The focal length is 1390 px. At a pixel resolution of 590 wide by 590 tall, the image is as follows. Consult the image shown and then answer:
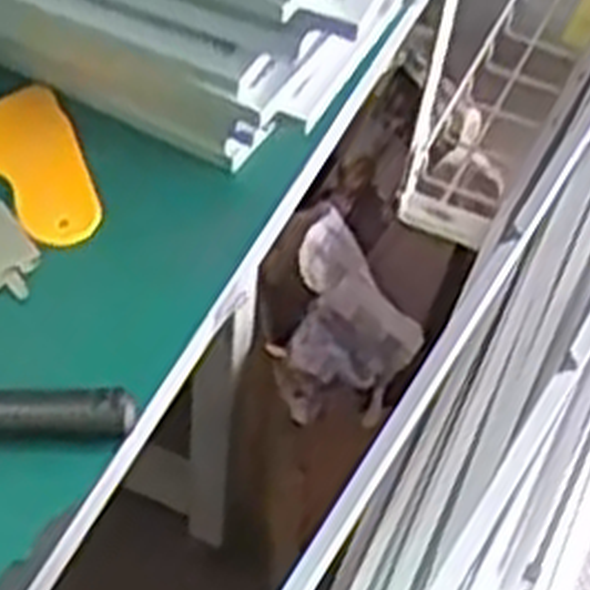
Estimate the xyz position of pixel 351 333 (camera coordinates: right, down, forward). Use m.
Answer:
(0.047, 0.033, 1.176)

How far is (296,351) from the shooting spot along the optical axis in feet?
3.91

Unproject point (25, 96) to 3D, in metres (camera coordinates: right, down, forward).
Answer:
(-0.132, -0.097, 0.683)

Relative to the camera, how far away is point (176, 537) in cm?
135.5

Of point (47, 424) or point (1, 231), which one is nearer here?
point (47, 424)

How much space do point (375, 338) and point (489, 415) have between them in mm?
295

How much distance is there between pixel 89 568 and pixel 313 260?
0.39m

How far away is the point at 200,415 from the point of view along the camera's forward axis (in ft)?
4.13

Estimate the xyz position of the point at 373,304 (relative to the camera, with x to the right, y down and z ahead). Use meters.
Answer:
(0.065, 0.009, 1.175)

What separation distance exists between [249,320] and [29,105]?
50.7 centimetres

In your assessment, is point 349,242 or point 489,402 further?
point 349,242

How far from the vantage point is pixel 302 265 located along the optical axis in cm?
125.7

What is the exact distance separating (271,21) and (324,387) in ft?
2.10

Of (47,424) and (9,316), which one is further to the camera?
(9,316)

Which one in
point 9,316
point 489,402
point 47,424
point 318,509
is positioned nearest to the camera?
point 47,424

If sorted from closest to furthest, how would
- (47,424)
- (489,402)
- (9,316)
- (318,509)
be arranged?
(47,424), (9,316), (489,402), (318,509)

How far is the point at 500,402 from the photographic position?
883 millimetres

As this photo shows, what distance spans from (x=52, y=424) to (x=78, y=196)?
0.457ft

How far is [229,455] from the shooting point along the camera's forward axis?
1271mm

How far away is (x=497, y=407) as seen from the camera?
883 mm

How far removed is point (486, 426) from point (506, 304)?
0.08m

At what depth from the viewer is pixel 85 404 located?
54.9 cm

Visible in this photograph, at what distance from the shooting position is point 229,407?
1.23 metres
